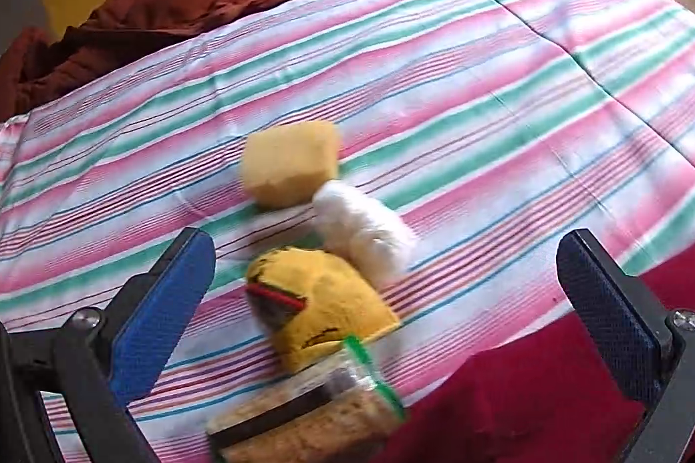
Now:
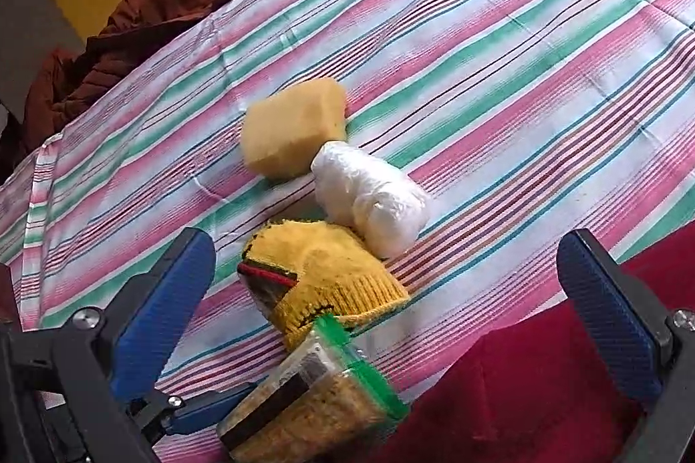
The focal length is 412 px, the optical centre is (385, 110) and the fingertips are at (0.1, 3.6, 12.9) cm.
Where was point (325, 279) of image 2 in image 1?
[332, 303]
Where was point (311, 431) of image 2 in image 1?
[325, 439]
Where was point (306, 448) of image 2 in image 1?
[315, 454]
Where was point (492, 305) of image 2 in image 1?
[467, 336]
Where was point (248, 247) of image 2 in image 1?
[259, 270]
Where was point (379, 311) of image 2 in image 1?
[376, 333]
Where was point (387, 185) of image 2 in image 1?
[385, 224]
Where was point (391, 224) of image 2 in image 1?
[387, 259]
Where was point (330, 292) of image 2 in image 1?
[336, 316]
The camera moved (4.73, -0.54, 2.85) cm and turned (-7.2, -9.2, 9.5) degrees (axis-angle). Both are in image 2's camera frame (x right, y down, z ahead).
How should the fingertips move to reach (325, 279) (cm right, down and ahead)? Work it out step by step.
Same point in image 1: (332, 303)
Lens distortion: noticeable, but triangulation still works here
Corrected for the turn = (332, 303) rotated by (7.2, 9.2, -9.5) degrees = (426, 243)
Parallax in x = 426 - 325 = 101 px
Pixels from centre = 426 - 385 = 41 px
Depth = (focal length * move right - pixels from centre * move ahead) / parallax = (412 * 4.73 - 41 * 2.85) / 101 = (1948.76 - 116.85) / 101 = 1831.91 / 101 = 18.1 cm
Right of the camera ≈ -2.8 cm
Down from the camera ≈ 7.9 cm
Offset = (right, down, depth) - fingertips = (-2.8, 7.9, 18.1) - (0.1, 3.6, 12.9) = (-2.9, 4.3, 5.2) cm
Between the fingers? no
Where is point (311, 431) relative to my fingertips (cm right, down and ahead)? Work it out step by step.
Same point in image 1: (325, 439)
Lens distortion: too large to triangulate
Depth by eye ≈ 14.4 cm
Right of the camera ≈ -3.4 cm
Down from the camera ≈ 14.8 cm
Offset = (right, down, depth) - fingertips = (-3.4, 14.8, 14.4) - (0.1, 3.6, 12.9) = (-3.5, 11.2, 1.5) cm
Between the fingers? no
